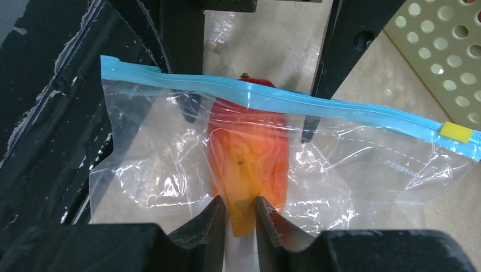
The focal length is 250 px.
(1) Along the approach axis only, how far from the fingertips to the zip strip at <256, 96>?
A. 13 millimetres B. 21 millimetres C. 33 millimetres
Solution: C. 33 millimetres
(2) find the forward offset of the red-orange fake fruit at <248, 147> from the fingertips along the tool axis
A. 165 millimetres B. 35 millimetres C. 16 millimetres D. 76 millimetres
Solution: C. 16 millimetres
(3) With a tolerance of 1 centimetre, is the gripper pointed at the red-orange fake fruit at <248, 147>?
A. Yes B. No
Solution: B. No
